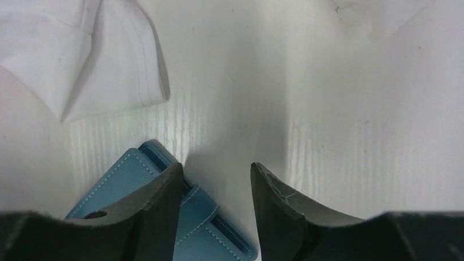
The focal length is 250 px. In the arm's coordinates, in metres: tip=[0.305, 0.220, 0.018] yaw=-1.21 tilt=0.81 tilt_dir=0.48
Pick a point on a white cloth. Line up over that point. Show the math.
White cloth: at (33, 33)
Spot straight below the gripper: (217, 164)
Offset right in the image ≈ -0.101 m
Offset up in the image ≈ 0.077 m
Image right, in the arm's axes = (cos(yaw), sin(yaw)) = (cos(-1.21), sin(-1.21)) = (0.353, -0.936)
Image up, in the arm's axes = (-sin(yaw), cos(yaw)) = (0.936, 0.353)
Move = offset right × image right + offset up × image up = -0.101 × (0.353, -0.936) + 0.077 × (0.936, 0.353) = (0.036, 0.122) m
Goal = tip + move = (0.305, 0.220) + (0.036, 0.122) = (0.341, 0.342) m
Length of the move = √(0.036² + 0.122²) = 0.127 m
Lined up before the move (within 0.02 m)? 0.127 ≥ 0.02, so no
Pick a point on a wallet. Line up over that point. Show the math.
Wallet: at (213, 252)
Spot straight below the gripper: (217, 164)
Offset right in the image ≈ -0.001 m
Offset up in the image ≈ -0.052 m
Image right, in the arm's axes = (cos(yaw), sin(yaw)) = (cos(-1.21), sin(-1.21)) = (0.353, -0.936)
Image up, in the arm's axes = (-sin(yaw), cos(yaw)) = (0.936, 0.353)
Move = offset right × image right + offset up × image up = -0.001 × (0.353, -0.936) + (-0.052) × (0.936, 0.353) = (-0.049, -0.017) m
Goal = tip + move = (0.305, 0.220) + (-0.049, -0.017) = (0.256, 0.203) m
Length of the move = √((-0.049)² + (-0.017)²) = 0.052 m
Lined up before the move (within 0.02 m)? 0.052 ≥ 0.02, so no
